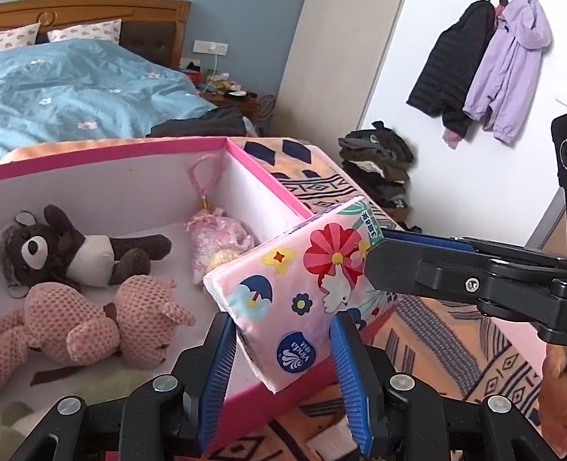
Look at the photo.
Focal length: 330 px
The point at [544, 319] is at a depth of 7.2 cm.
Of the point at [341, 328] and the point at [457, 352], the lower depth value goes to the point at [341, 328].
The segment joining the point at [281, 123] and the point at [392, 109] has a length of 100.5 cm.
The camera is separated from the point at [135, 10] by 148.4 cm.
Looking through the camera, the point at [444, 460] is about 4.8 cm away.
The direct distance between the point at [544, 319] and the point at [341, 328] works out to 6.7 cm.
